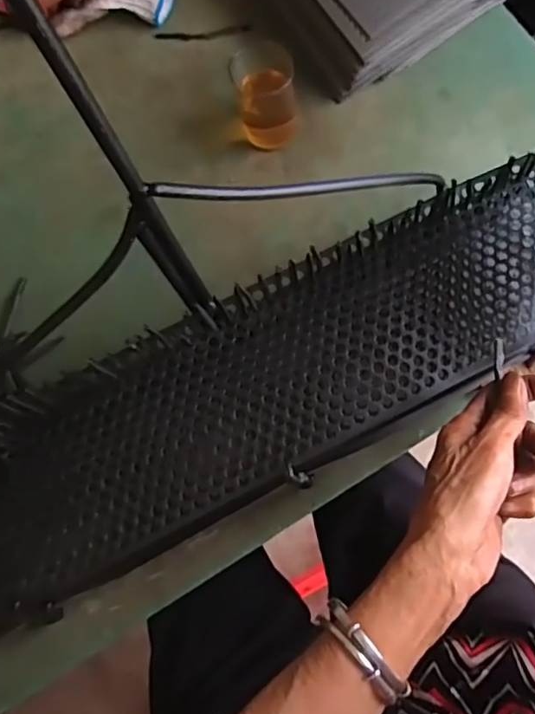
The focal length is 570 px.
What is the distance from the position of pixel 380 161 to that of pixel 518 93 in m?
0.158

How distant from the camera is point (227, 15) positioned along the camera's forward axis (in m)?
0.631

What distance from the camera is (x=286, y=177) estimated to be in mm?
567

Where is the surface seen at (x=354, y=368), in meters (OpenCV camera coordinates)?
(0.067, 0.009, 0.422)

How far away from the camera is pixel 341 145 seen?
0.576 m

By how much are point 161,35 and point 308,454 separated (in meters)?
0.484

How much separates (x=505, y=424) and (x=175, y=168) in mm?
394

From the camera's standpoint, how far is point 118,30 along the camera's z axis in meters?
0.628

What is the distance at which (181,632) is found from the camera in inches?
20.82

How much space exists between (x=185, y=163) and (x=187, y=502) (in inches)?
12.89

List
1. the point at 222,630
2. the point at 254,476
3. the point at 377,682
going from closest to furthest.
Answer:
1. the point at 377,682
2. the point at 254,476
3. the point at 222,630

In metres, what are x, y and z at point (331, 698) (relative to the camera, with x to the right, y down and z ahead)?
(0.035, 0.180, 0.296)

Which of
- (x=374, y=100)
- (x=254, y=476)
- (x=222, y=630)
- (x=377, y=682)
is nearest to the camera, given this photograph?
(x=377, y=682)

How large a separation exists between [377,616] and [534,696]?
199 mm

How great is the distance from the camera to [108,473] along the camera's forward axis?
16.92 inches

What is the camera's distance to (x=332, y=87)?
0.584 m

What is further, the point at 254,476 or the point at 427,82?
the point at 427,82

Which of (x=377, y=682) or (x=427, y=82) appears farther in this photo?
(x=427, y=82)

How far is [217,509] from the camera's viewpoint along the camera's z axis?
41.6cm

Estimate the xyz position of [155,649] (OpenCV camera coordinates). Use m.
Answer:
(-0.106, 0.285, 0.566)

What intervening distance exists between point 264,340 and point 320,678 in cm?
23.4

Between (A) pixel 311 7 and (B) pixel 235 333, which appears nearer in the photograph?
(B) pixel 235 333

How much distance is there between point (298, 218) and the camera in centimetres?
54.8
